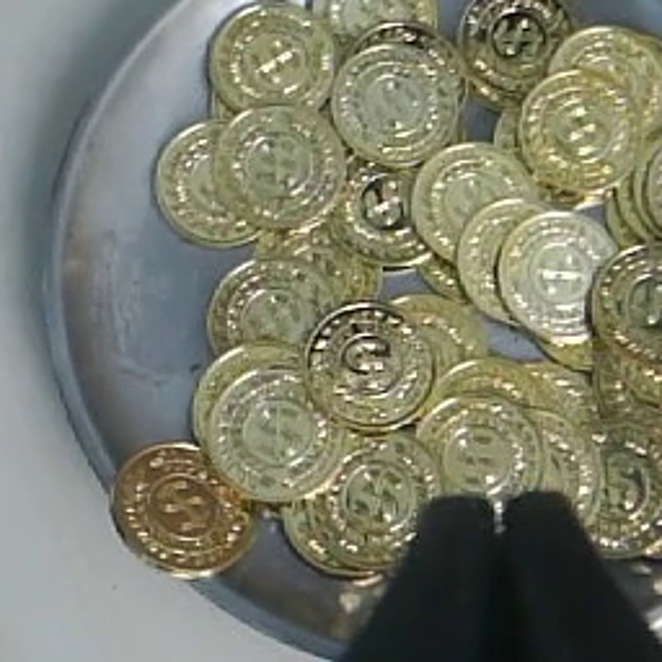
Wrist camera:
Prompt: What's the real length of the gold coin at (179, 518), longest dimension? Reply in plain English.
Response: close to 3.4 centimeters

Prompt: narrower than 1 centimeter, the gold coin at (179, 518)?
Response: no

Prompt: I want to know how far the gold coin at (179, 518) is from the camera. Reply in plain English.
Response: Roughly 29.7 centimeters from the viewpoint.

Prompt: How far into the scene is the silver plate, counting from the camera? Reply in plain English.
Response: That's 32.1 centimeters.

